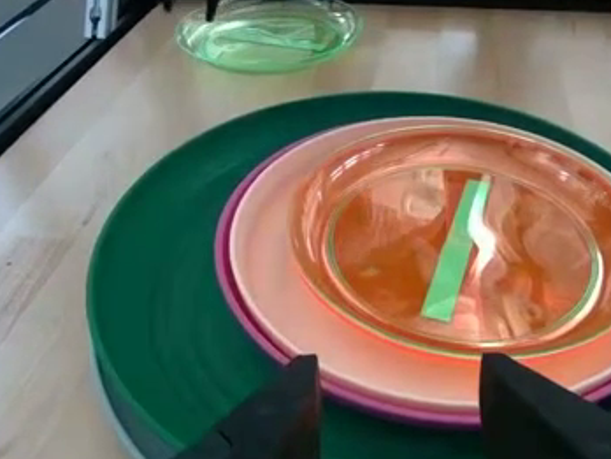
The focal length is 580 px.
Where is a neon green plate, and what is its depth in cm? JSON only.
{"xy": [265, 44], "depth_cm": 48.0}
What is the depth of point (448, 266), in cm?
24.9
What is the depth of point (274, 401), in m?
0.086
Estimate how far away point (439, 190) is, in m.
0.272
